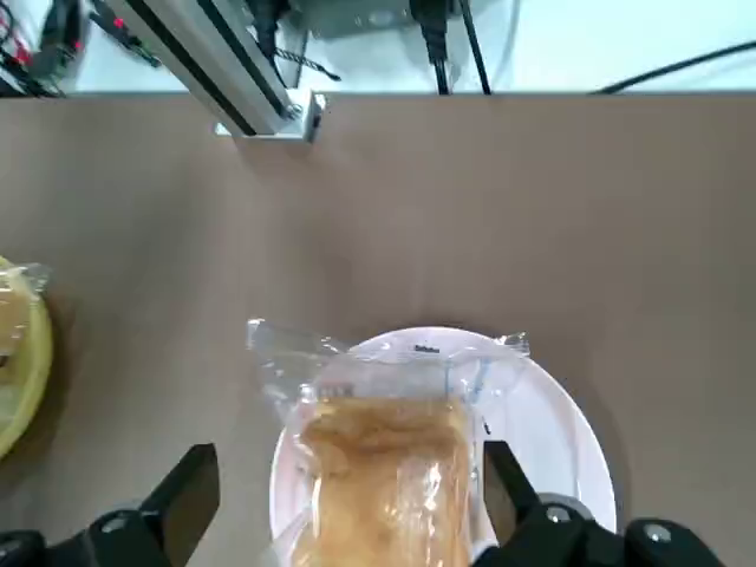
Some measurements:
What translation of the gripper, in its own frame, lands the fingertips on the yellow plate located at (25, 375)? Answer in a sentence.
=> You'd move 0.246 m left, 0.029 m down and 0.166 m forward.
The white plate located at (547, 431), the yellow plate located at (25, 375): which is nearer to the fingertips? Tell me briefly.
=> The nearer one: the white plate.
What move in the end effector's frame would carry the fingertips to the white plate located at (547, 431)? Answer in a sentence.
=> The hand-frame displacement from the fingertips to the white plate located at (547, 431) is 0.101 m right, 0.037 m down and 0.092 m forward.
